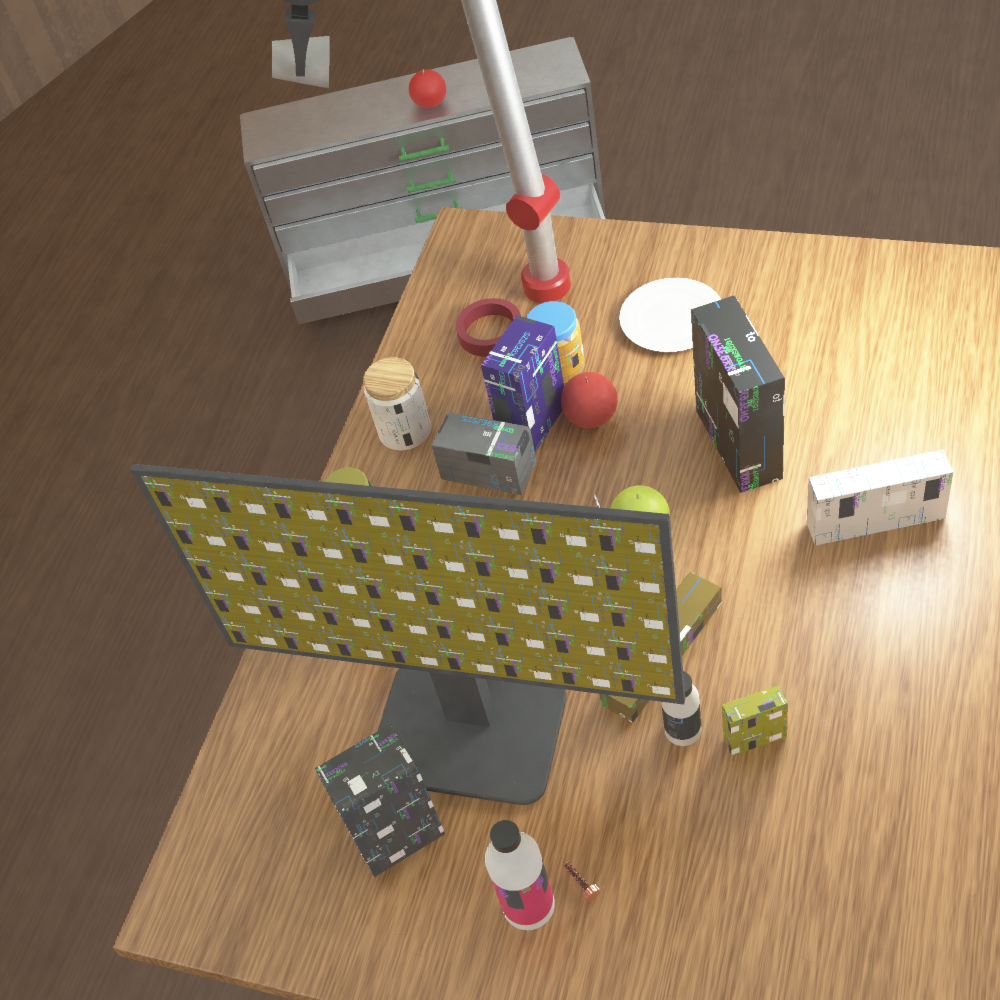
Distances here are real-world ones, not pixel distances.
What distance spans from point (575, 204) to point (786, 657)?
160.1cm

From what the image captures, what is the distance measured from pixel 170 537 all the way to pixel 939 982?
92.2 centimetres

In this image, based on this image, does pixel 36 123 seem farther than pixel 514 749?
Yes

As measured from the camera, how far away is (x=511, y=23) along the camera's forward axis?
3675 mm

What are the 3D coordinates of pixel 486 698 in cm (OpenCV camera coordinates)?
(-1.6, 23.5, 164.8)

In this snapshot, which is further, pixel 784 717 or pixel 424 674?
pixel 424 674

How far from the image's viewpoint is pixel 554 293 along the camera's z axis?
2.11 m

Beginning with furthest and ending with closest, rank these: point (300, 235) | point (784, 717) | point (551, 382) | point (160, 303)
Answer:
point (160, 303)
point (300, 235)
point (551, 382)
point (784, 717)

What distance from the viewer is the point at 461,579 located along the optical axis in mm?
1407

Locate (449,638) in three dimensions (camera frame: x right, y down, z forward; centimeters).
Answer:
(-5.5, 15.0, 150.9)

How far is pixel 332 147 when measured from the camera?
9.530 ft

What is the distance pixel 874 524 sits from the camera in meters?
1.76

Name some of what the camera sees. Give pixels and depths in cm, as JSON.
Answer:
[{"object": "jar", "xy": [397, 403], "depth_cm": 190.3}, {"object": "bottle", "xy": [519, 876], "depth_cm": 142.2}]

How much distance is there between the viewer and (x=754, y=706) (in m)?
1.56

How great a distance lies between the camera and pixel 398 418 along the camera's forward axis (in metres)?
1.93

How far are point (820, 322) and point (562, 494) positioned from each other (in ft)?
1.55

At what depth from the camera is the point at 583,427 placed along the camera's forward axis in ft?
6.36

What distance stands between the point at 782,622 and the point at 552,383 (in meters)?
0.47
